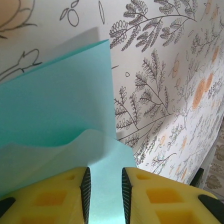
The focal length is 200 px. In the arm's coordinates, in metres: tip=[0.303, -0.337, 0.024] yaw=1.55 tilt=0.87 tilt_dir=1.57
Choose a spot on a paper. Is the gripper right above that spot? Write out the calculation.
Paper: pixel (40, 109)
Going straight down, the gripper lands at: (91, 166)
Offset right in the picture ≈ -0.023 m
Offset up in the picture ≈ 0.043 m
Picture right, in the arm's axes = (cos(yaw), sin(yaw)) = (cos(1.55), sin(1.55)) = (0.021, 1.000)
Picture up, in the arm's axes = (-sin(yaw), cos(yaw)) = (-1.000, 0.021)
Move = offset right × picture right + offset up × picture up = -0.023 × (0.021, 1.000) + 0.043 × (-1.000, 0.021) = (-0.043, -0.022) m
Target = tip + move = (0.303, -0.337) + (-0.043, -0.022) = (0.260, -0.359) m
Length of the move = √((-0.043)² + (-0.022)²) = 0.048 m
Lined up (within 0.02 m)? 0.048 ≥ 0.02, so no
